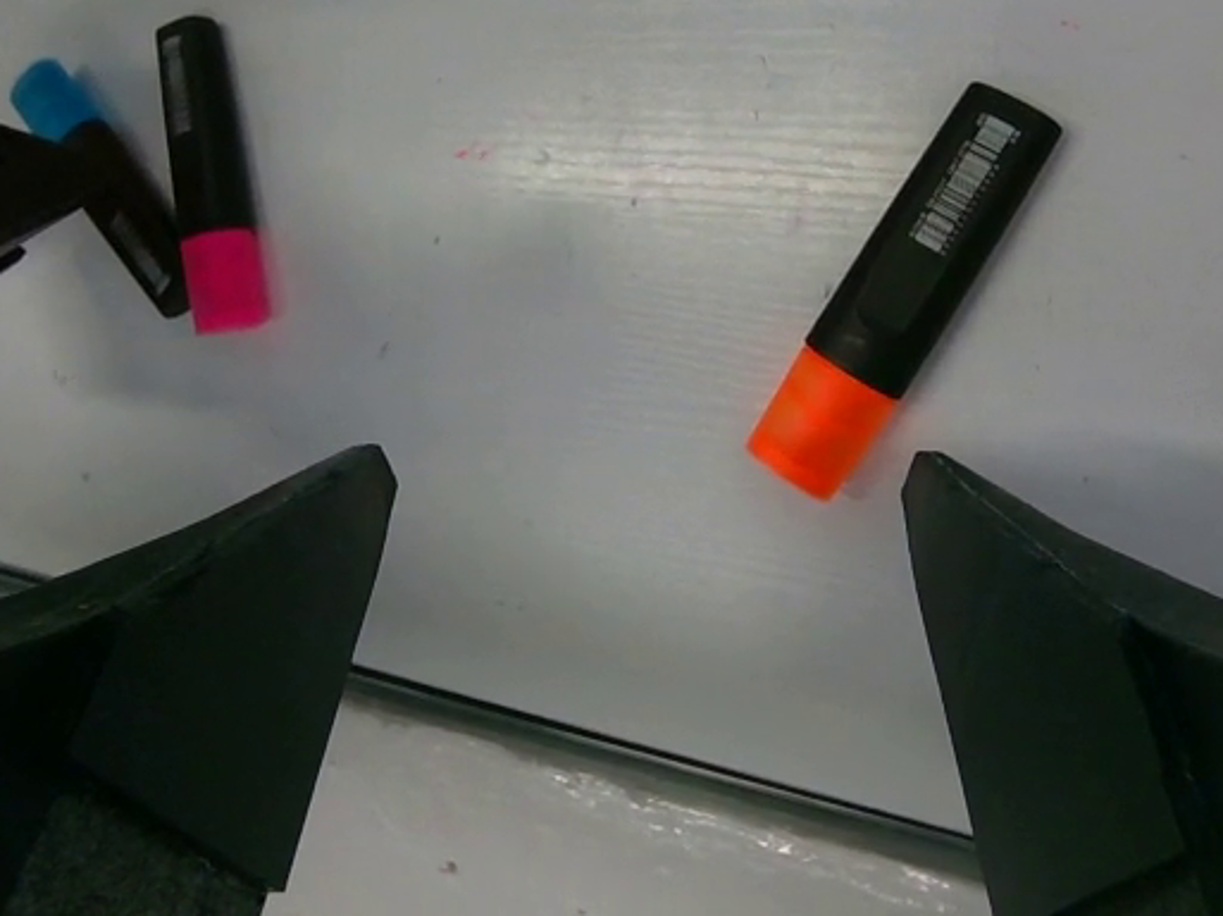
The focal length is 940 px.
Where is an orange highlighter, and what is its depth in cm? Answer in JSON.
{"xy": [888, 313], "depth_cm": 22.1}
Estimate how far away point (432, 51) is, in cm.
28.1
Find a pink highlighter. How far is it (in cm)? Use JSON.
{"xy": [210, 170], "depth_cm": 30.6}
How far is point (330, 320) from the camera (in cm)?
30.7
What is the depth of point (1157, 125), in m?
0.21
